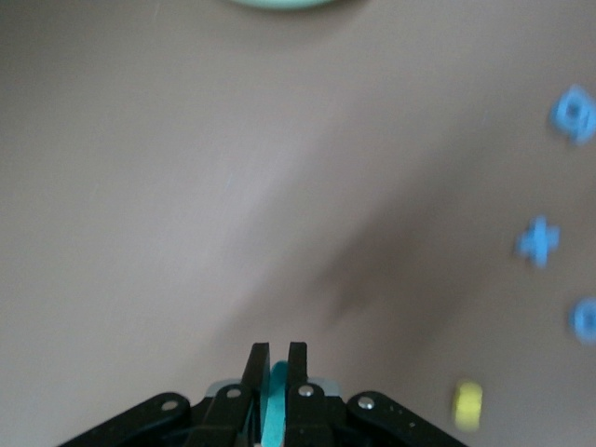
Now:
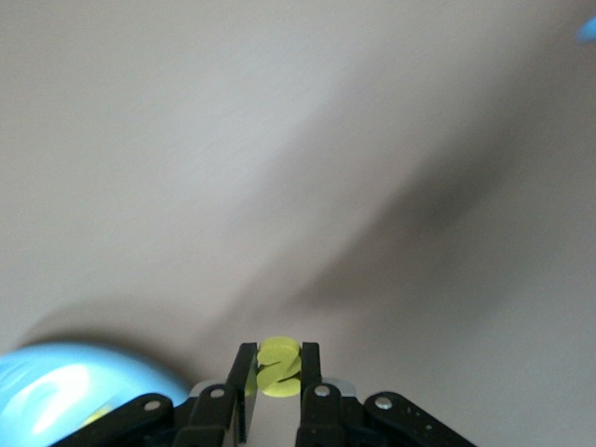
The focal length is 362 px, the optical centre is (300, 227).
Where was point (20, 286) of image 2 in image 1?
out of view
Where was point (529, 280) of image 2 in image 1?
[496, 428]
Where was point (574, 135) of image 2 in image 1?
[515, 322]
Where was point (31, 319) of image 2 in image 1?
out of view
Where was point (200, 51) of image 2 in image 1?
[246, 268]
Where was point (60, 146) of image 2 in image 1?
[131, 335]
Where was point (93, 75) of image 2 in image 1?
[163, 284]
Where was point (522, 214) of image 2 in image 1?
[485, 379]
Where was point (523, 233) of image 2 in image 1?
[487, 392]
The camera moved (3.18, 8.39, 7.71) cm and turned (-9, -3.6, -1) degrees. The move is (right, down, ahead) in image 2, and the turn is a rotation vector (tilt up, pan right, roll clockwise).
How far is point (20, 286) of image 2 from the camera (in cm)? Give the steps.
Same point in image 1: out of view, so can't triangulate
Estimated depth ~ 23.6 cm
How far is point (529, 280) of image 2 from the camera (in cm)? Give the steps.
Same point in image 1: (496, 428)
Lens distortion: small
With the camera's turn undone = (496, 428) rotated by (9, 3.6, 1) degrees = (508, 368)
Shift in y = 368 - 280 = 88 px
Pixels from centre = 368 - 227 = 141 px
Depth = (focal length * move down - pixels from centre * move ahead) / shift = (362 * 8.39 - 141 * 7.71) / 88 = (3037.18 - 1087.11) / 88 = 1950.07 / 88 = 22.2 cm
